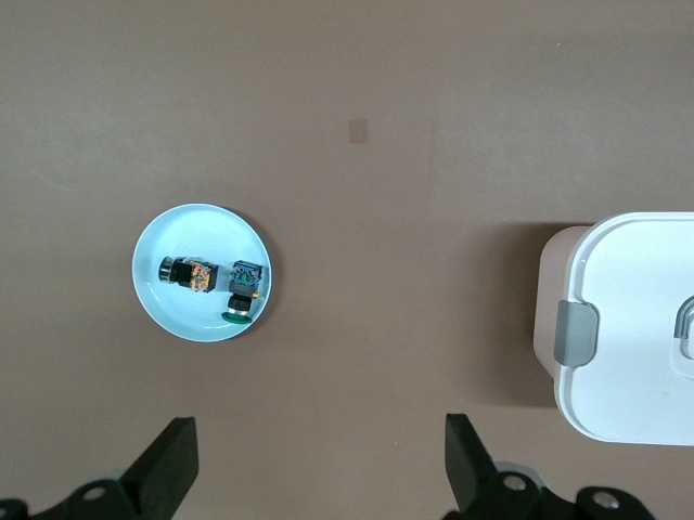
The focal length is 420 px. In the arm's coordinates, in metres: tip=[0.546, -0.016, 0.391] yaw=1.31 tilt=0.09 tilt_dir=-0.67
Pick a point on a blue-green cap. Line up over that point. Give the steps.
Blue-green cap: pixel (245, 293)
Spot straight below the gripper: (353, 260)
Offset right in the image ~ -0.138 m
Offset up in the image ~ -0.036 m
Image right, in the arm's axes = (cos(yaw), sin(yaw)) = (cos(1.31), sin(1.31)) = (0.258, 0.966)
Image up, in the arm's axes = (-sin(yaw), cos(yaw)) = (-0.966, 0.258)
Move = offset right * image right + offset up * image up = -0.138 * (0.258, 0.966) + (-0.036) * (-0.966, 0.258) = (-0.001, -0.143) m
New position = tip + move = (0.546, -0.016) + (-0.001, -0.143) = (0.545, -0.159) m
Length of the move = sqrt((-0.001)**2 + (-0.143)**2) = 0.143 m
Already lined up (within 0.02 m)? 0.143 >= 0.02, so no
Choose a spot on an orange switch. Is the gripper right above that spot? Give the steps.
Orange switch: pixel (187, 273)
Spot straight below the gripper: (353, 260)
Offset right in the image ~ -0.212 m
Offset up in the image ~ -0.009 m
Image right, in the arm's axes = (cos(yaw), sin(yaw)) = (cos(1.31), sin(1.31)) = (0.258, 0.966)
Image up, in the arm's axes = (-sin(yaw), cos(yaw)) = (-0.966, 0.258)
Move = offset right * image right + offset up * image up = -0.212 * (0.258, 0.966) + (-0.009) * (-0.966, 0.258) = (-0.046, -0.207) m
New position = tip + move = (0.546, -0.016) + (-0.046, -0.207) = (0.500, -0.223) m
Length of the move = sqrt((-0.046)**2 + (-0.207)**2) = 0.212 m
Lined up (within 0.02 m)? 0.212 >= 0.02, so no
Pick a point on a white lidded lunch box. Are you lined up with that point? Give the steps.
White lidded lunch box: pixel (640, 325)
Spot straight below the gripper: (353, 260)
Offset right in the image ~ 0.283 m
Offset up in the image ~ -0.045 m
Image right, in the arm's axes = (cos(yaw), sin(yaw)) = (cos(1.31), sin(1.31)) = (0.258, 0.966)
Image up, in the arm's axes = (-sin(yaw), cos(yaw)) = (-0.966, 0.258)
Move = offset right * image right + offset up * image up = 0.283 * (0.258, 0.966) + (-0.045) * (-0.966, 0.258) = (0.116, 0.262) m
New position = tip + move = (0.546, -0.016) + (0.116, 0.262) = (0.662, 0.246) m
Length of the move = sqrt(0.116**2 + 0.262**2) = 0.287 m
Lined up (within 0.02 m)? 0.287 >= 0.02, so no
